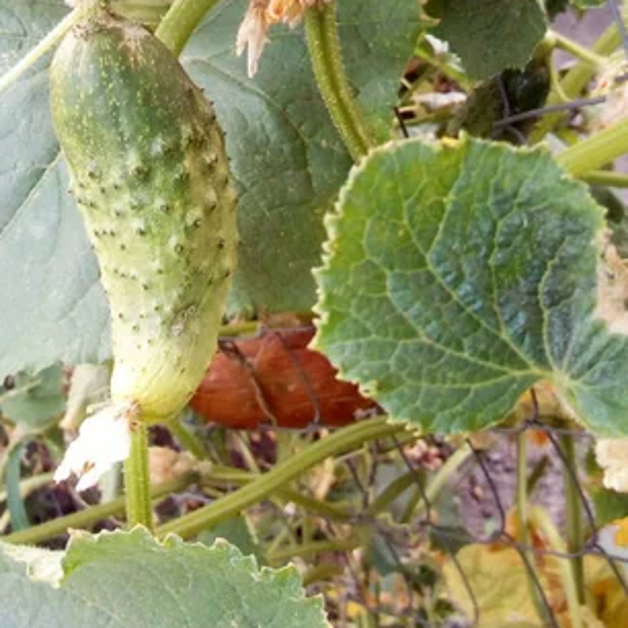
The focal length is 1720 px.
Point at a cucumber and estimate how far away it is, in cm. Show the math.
Location: (146, 206)
Edge pixels: (113, 17), (179, 407)
Apparent size = sqrt((179 - 113)**2 + (407 - 17)**2) = 396 px
Real size ~ 8.9 cm
Depth = focal length * real size / apparent size = 1720 * 8.9 / 396 = 38.7 cm
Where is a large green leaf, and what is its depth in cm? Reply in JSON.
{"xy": [7, 177], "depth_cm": 47.3}
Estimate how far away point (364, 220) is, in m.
0.341
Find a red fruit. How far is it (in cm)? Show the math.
Location: (276, 384)
Edge pixels: (204, 380), (372, 403)
Apparent size = sqrt((372 - 204)**2 + (403 - 380)**2) = 170 px
Real size ~ 5.4 cm
Depth = focal length * real size / apparent size = 1720 * 5.4 / 170 = 54.6 cm
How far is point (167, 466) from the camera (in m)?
0.565
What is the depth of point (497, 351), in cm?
35.9
